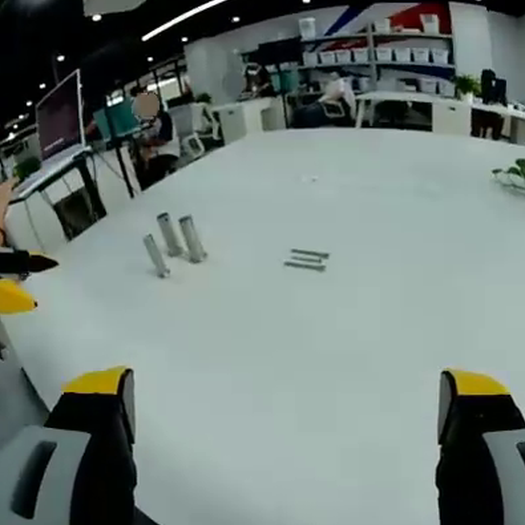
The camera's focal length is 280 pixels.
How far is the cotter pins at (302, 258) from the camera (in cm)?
36.8
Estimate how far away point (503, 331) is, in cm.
19.8
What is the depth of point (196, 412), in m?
0.199
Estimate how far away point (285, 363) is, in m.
0.231
